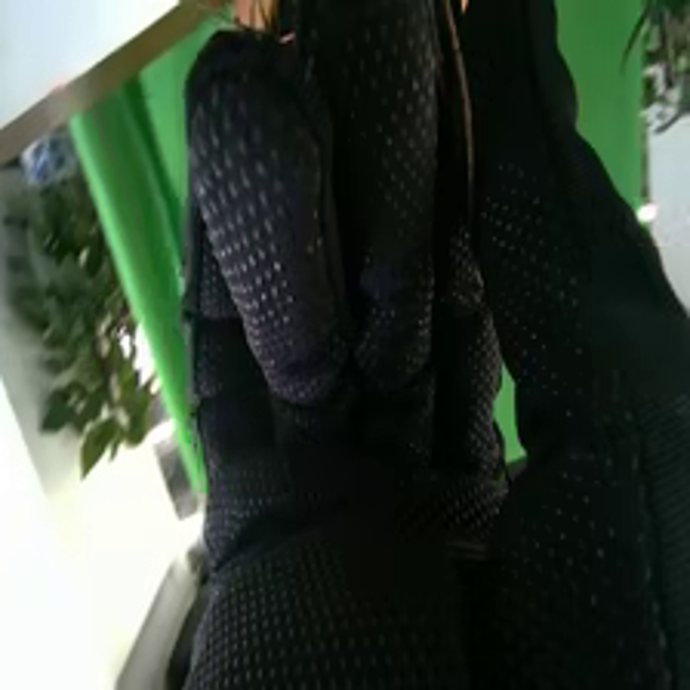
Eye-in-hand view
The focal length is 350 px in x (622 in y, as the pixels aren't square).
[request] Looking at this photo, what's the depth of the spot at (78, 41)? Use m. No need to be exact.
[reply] roughly 0.23m
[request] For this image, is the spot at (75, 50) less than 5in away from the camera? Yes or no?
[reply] no
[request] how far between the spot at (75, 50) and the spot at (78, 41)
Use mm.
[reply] roughly 7mm
